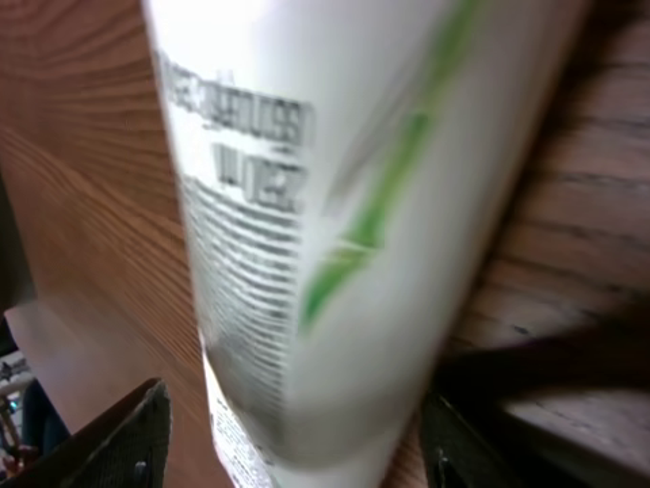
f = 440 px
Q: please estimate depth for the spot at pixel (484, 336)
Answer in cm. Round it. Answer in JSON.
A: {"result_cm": 9}
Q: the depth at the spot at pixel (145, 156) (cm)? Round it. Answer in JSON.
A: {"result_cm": 16}
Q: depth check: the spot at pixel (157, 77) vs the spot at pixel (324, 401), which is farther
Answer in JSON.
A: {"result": "spot at pixel (157, 77)"}
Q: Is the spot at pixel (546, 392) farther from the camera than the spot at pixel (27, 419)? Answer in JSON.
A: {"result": false}
